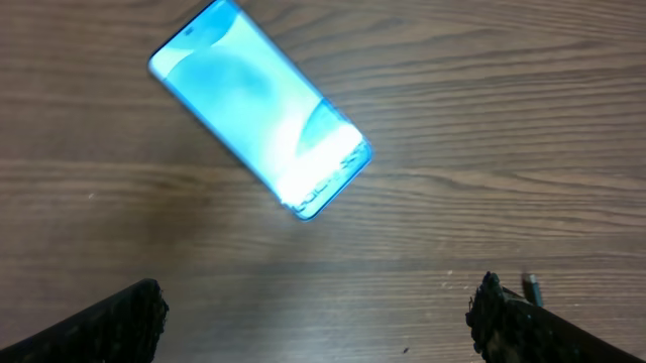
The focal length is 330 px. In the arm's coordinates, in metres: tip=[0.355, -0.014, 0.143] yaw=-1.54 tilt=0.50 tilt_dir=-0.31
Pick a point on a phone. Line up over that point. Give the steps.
Phone: pixel (220, 66)
Where the gripper would land: (286, 229)
Gap right in the image ≈ -0.046 m
Gap up in the image ≈ 0.114 m
Image right, in the arm's axes = (cos(yaw), sin(yaw)) = (cos(-1.54), sin(-1.54)) = (0.031, -1.000)
Image up, in the arm's axes = (-sin(yaw), cos(yaw)) = (1.000, 0.031)
Move = gap right × image right + gap up × image up = -0.046 × (0.031, -1.000) + 0.114 × (1.000, 0.031) = (0.113, 0.050) m
New position = tip + move = (0.355, -0.014) + (0.113, 0.050) = (0.468, 0.036) m
Distance to move = √(0.113² + 0.050²) = 0.124 m
Lined up before moving (within 0.02 m)? 0.124 ≥ 0.02, so no
